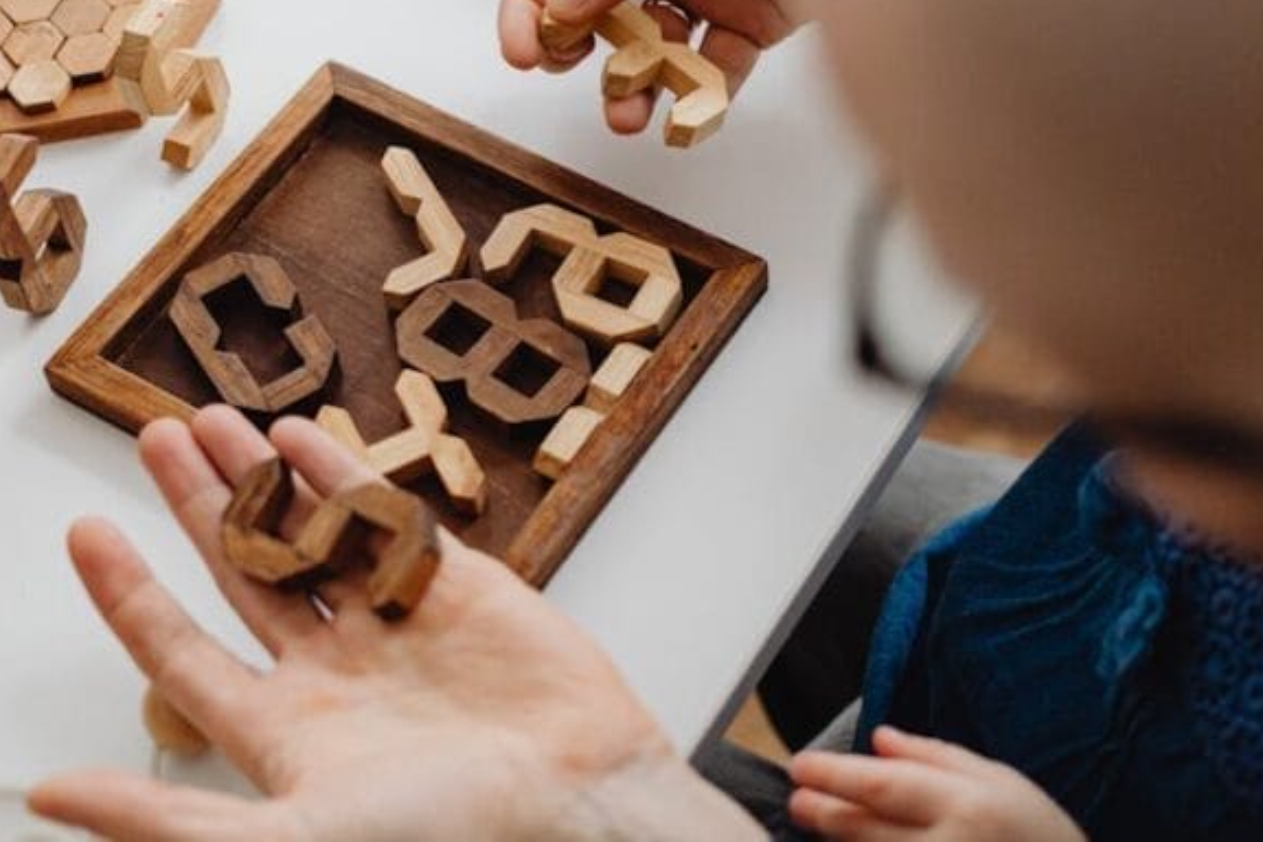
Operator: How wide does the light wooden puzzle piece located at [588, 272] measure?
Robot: approximately 1.3 in
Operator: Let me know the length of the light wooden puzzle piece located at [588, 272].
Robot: approximately 2.5 in
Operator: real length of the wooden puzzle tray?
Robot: approximately 7.1 in
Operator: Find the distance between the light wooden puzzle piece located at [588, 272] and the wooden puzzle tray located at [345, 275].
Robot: approximately 3.1 in
